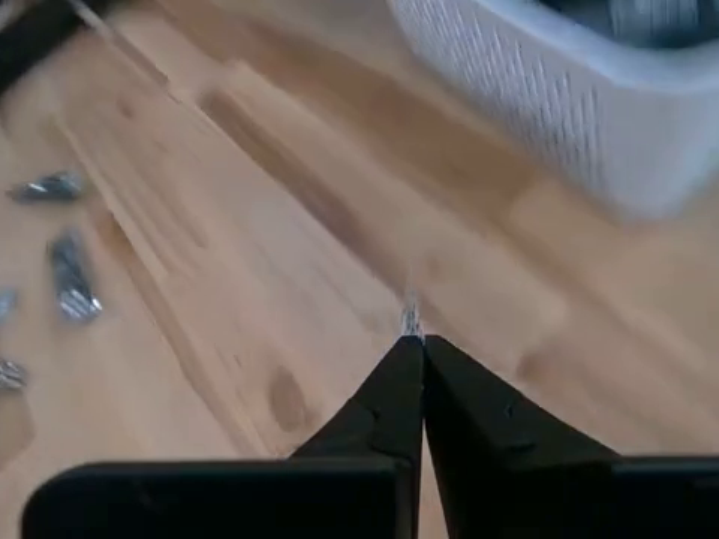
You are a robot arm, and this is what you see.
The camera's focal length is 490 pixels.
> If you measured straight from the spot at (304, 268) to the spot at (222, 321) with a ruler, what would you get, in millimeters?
Approx. 49mm.
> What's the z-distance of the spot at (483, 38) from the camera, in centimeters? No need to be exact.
Approx. 18cm.
